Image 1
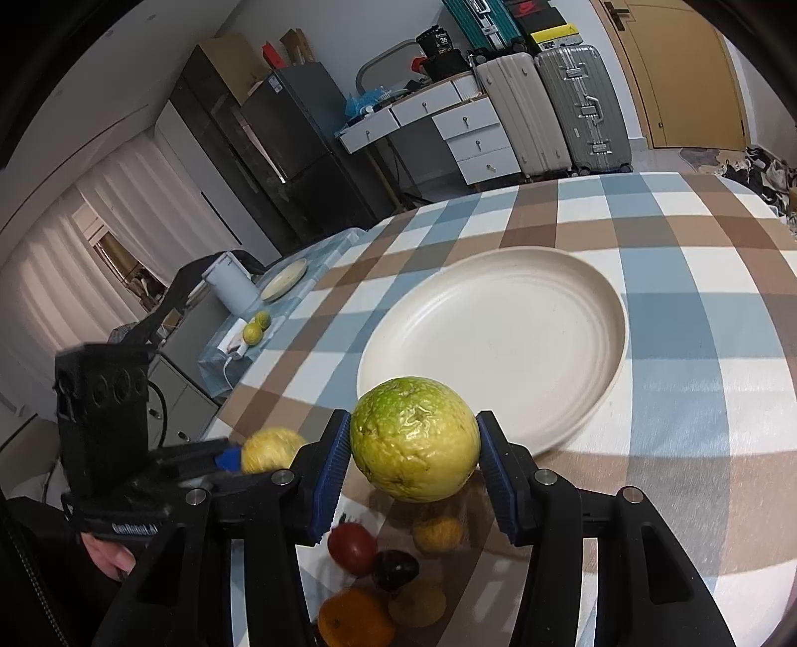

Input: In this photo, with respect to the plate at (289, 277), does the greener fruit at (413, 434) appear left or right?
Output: right
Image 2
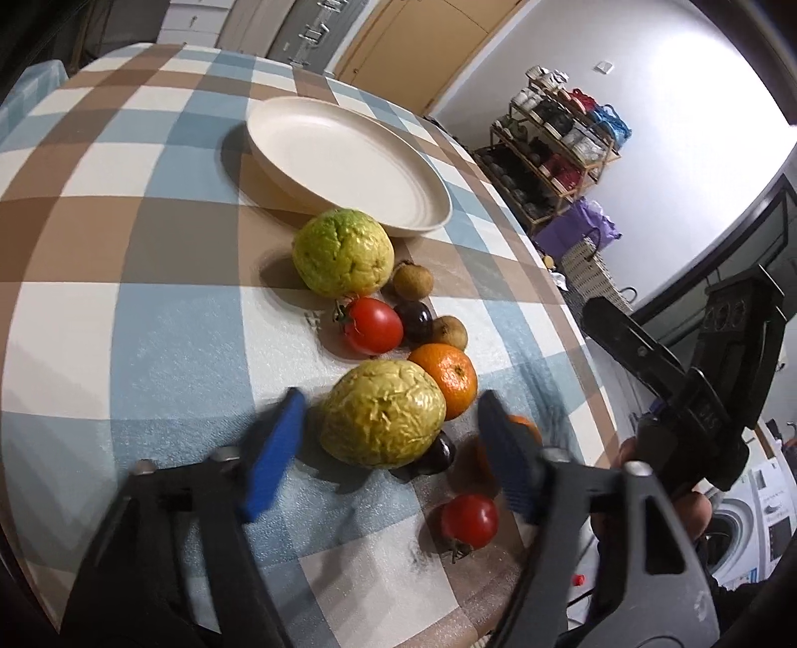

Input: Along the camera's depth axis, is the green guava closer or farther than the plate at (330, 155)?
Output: closer
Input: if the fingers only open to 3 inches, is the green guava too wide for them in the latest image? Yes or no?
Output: no
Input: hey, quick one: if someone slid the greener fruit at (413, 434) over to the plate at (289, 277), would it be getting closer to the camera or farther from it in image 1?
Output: farther
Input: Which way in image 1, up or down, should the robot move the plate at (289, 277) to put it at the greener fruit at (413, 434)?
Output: down
